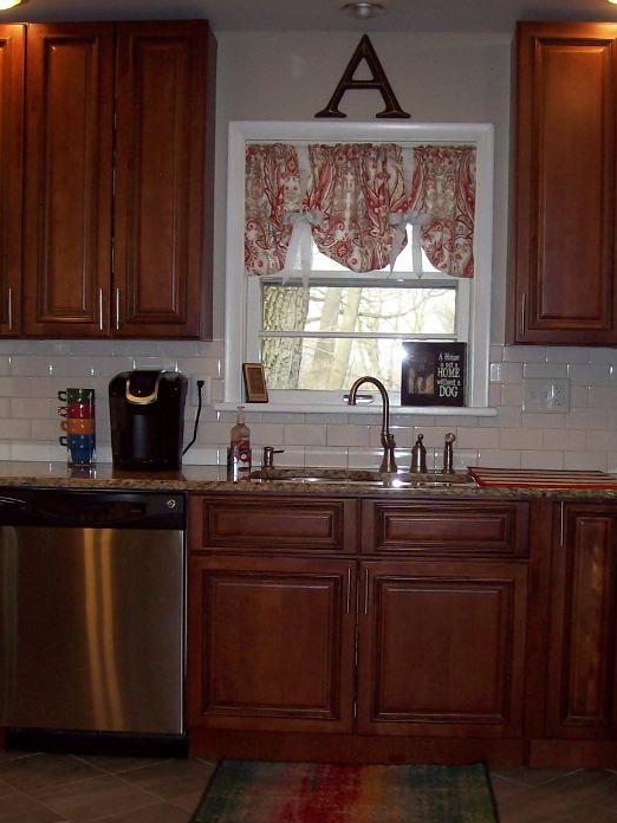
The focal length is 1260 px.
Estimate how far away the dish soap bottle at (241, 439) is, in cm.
404.3
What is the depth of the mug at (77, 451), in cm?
446.9
